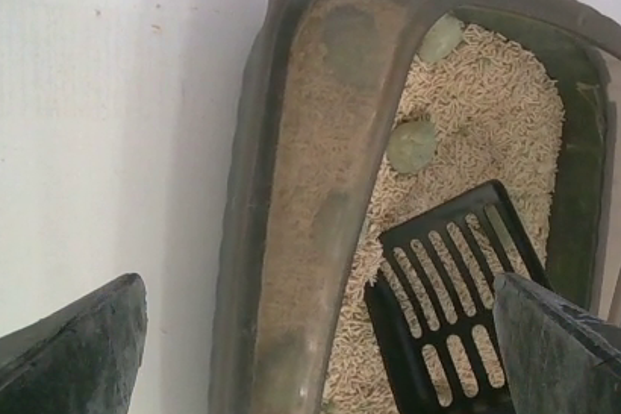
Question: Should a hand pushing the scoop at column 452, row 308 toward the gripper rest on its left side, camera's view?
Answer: no

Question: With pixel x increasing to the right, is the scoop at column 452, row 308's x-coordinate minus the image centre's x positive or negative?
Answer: positive

